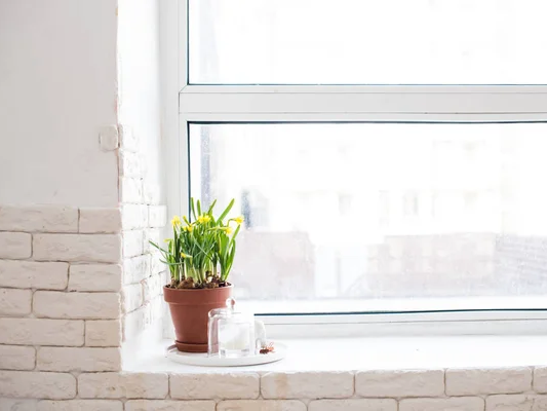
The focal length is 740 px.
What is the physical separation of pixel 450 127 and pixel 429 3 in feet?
1.24

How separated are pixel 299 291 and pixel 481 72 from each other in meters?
0.86

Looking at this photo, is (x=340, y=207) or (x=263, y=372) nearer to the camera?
(x=263, y=372)

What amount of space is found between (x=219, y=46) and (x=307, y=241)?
2.10 ft

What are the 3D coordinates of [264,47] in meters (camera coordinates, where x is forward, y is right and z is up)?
(2.21, -0.03, 0.47)

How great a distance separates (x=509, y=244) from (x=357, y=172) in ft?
1.66

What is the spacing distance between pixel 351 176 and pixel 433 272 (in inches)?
14.9

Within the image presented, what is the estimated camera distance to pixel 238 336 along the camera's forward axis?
1.85 m

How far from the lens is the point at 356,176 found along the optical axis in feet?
7.26

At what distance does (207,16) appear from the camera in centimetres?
220

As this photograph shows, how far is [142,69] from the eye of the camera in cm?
196

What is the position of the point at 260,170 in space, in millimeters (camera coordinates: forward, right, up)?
(2201, -40, 106)

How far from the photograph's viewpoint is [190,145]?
7.18ft

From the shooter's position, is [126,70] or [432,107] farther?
[432,107]

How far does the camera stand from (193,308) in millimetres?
1877

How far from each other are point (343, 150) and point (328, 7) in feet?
1.42

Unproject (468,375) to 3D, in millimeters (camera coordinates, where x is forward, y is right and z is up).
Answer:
(1776, 470, -410)

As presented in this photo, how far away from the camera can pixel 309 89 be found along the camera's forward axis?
2172 millimetres

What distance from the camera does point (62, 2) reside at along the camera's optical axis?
1.74m

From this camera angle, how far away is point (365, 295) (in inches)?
86.7

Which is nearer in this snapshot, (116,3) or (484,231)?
(116,3)
